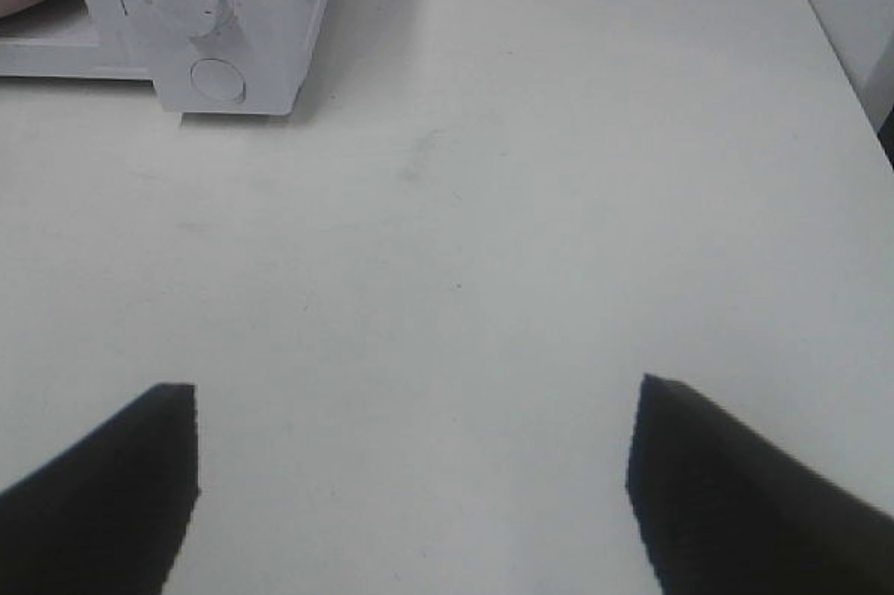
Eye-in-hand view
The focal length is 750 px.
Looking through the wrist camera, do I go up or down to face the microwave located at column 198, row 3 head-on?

up

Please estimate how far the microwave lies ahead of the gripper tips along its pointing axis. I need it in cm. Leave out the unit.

36.6

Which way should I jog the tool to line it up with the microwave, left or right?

left

